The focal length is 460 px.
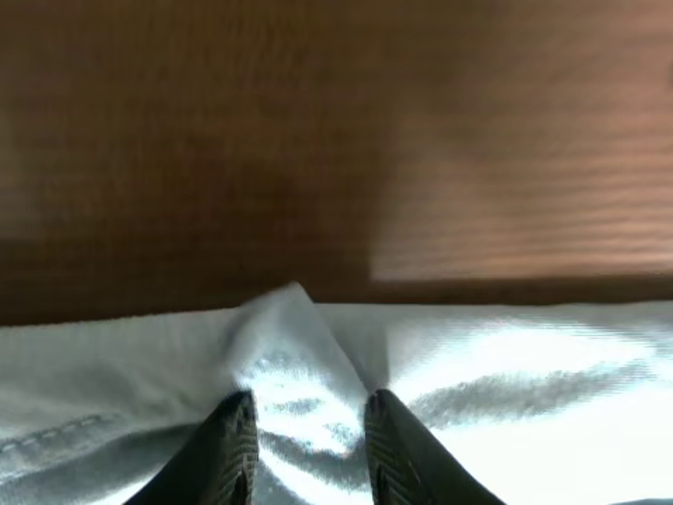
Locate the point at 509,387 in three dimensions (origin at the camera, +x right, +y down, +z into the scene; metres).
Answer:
(0.039, 0.031, 0.105)

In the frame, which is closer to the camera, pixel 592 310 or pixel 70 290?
pixel 70 290

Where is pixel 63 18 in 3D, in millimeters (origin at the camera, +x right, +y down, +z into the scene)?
(-38, -33, 62)

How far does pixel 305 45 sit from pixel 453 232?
0.147 ft

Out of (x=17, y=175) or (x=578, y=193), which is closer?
(x=17, y=175)

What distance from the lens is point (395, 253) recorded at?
0.300 feet

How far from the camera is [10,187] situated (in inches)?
2.76

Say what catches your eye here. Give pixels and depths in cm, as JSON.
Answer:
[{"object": "blue fabric", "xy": [533, 393], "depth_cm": 10.8}]

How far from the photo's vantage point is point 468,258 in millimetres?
95

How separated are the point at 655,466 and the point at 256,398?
11.8 centimetres

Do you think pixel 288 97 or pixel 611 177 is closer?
pixel 288 97

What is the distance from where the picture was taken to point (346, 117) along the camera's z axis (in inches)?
3.02

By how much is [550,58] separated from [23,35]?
83 mm

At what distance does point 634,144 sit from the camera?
91 mm

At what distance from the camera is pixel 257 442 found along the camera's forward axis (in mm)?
93

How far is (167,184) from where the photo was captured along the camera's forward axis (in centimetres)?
7.5

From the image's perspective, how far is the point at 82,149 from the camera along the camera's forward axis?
0.230ft

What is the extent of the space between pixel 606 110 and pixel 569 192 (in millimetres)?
16
